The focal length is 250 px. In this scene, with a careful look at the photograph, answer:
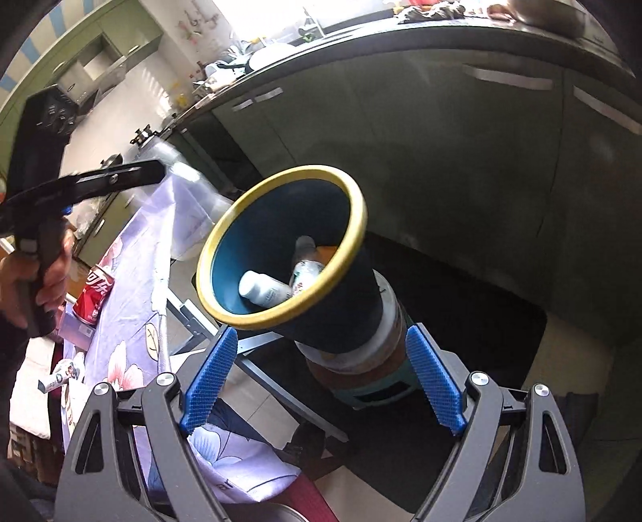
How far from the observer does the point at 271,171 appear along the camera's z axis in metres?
1.089

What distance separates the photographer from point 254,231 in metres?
0.383

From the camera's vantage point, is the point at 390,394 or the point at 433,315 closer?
the point at 390,394

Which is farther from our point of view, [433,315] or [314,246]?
[433,315]

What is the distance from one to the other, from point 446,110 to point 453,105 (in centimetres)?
2.1

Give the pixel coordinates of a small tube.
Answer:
[60, 378]

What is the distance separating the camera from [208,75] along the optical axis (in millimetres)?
1206

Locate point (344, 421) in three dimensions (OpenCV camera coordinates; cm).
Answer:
(8.5, 50.4, 68.1)

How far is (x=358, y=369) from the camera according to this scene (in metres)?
0.435

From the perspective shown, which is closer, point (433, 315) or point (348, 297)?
point (348, 297)

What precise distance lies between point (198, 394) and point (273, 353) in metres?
0.929

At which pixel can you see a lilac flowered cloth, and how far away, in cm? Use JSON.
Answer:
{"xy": [136, 257], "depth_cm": 35.9}

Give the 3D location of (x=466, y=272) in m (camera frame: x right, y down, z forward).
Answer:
(0.496, 0.023, 0.725)

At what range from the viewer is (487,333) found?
63.0cm

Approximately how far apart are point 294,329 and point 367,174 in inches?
20.66

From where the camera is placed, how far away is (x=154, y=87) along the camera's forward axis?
56.88 inches

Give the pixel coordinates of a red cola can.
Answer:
[94,295]

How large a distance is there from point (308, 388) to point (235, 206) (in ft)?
2.274

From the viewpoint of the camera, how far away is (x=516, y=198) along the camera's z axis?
0.359 meters

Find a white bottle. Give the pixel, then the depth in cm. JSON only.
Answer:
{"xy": [261, 289], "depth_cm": 34.1}

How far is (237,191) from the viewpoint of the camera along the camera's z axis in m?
1.823
